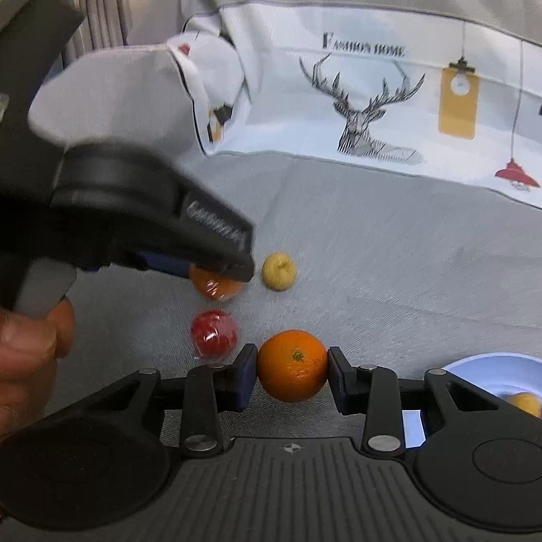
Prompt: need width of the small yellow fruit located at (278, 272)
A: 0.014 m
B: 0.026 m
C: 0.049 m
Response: B

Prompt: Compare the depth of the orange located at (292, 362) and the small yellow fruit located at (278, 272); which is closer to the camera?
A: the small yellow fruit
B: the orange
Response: B

